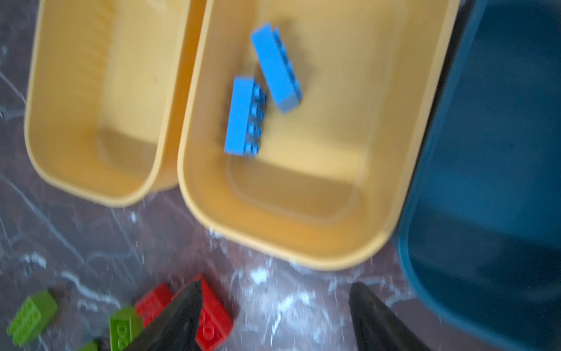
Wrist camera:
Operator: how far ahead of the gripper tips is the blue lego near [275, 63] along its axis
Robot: around 12.7 cm
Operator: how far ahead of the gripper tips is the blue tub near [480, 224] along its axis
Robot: around 6.6 cm
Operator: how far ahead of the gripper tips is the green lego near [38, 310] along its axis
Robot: around 10.4 cm
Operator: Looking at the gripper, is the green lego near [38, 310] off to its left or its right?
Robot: left
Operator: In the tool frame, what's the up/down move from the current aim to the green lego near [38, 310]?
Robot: down by 18.3 cm
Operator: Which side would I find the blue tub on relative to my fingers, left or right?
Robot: right
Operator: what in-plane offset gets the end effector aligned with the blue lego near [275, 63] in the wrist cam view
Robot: right by 0.5 cm, then up by 9.2 cm
